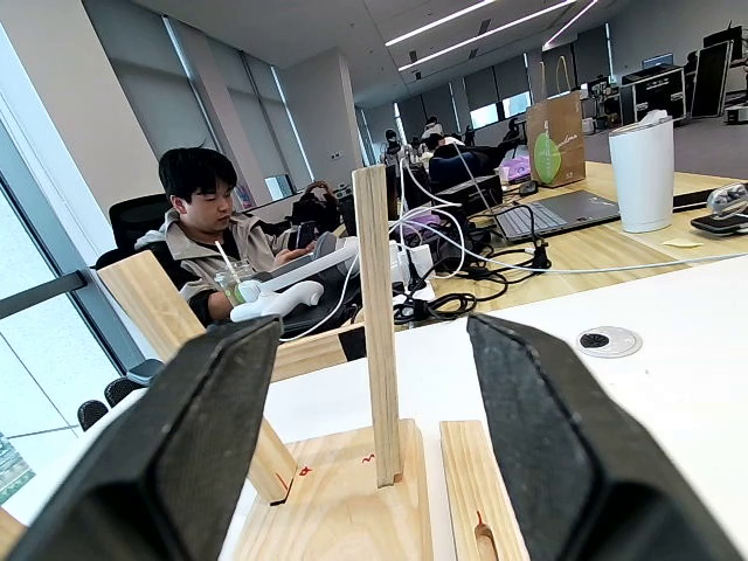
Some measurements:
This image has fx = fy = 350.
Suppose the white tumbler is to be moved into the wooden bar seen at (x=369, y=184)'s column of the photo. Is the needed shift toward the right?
No

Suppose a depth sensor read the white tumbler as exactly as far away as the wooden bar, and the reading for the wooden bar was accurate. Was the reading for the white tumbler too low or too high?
Too low

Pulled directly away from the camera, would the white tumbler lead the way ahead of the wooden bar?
Yes

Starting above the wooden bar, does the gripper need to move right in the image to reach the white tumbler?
Yes

